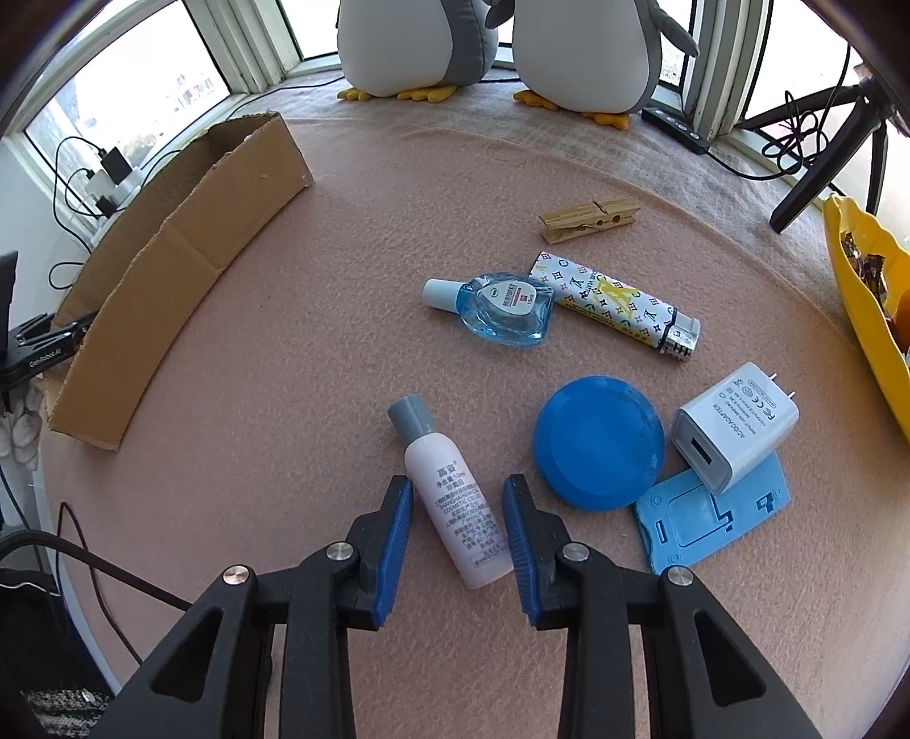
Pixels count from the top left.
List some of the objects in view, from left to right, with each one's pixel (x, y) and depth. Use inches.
1. white bottle with gray cap: [453, 500], 4.3 in
2. small blue transparent bottle: [506, 308], 5.3 in
3. wooden clothespin: [583, 219], 6.0 in
4. blue round lid: [598, 443], 4.6 in
5. patterned lighter: [655, 323], 5.1 in
6. blue plastic card: [681, 522], 4.3 in
7. white power adapter: [724, 432], 3.8 in

